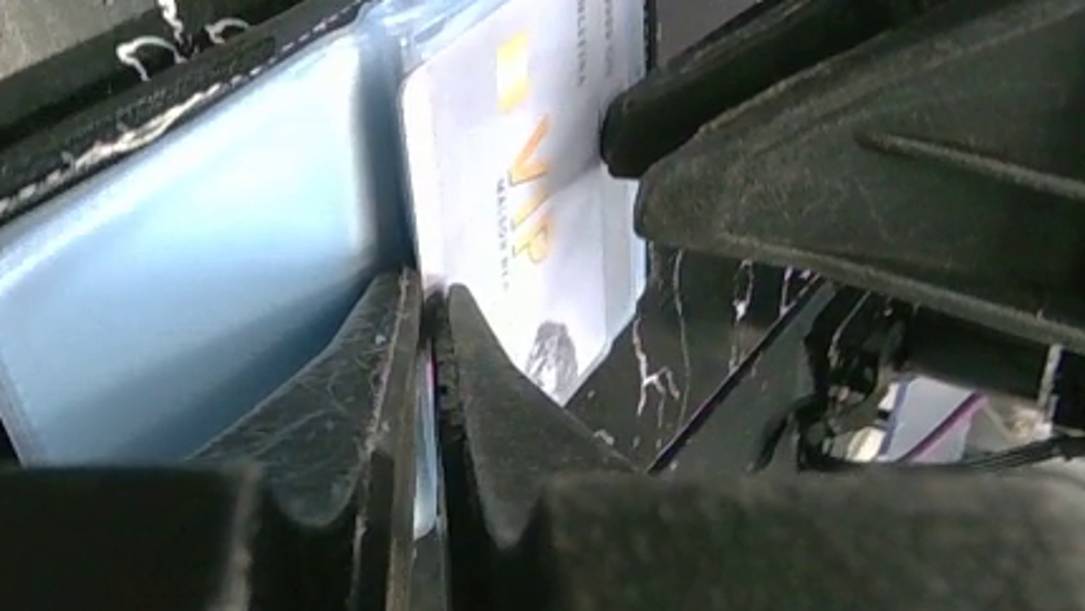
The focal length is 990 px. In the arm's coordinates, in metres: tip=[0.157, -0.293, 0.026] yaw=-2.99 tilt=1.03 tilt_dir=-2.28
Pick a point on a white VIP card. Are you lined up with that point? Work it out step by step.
White VIP card: at (521, 218)
Spot straight below the gripper: (362, 286)
Gap right in the picture: about 0.024 m
Gap up in the picture: about 0.009 m
Picture right, in the arm's axes = (cos(yaw), sin(yaw)) = (cos(-2.99), sin(-2.99)) = (-0.989, -0.151)
Picture up, in the arm's axes = (-sin(yaw), cos(yaw)) = (0.151, -0.989)
Move = gap right * picture right + gap up * picture up = 0.024 * (-0.989, -0.151) + 0.009 * (0.151, -0.989) = (-0.022, -0.013) m
Goal = tip + move = (0.157, -0.293) + (-0.022, -0.013) = (0.135, -0.306) m
Distance to move = sqrt((-0.022)^2 + (-0.013)^2) = 0.026 m
Lined up (within 0.02 m)? 0.026 >= 0.02, so no
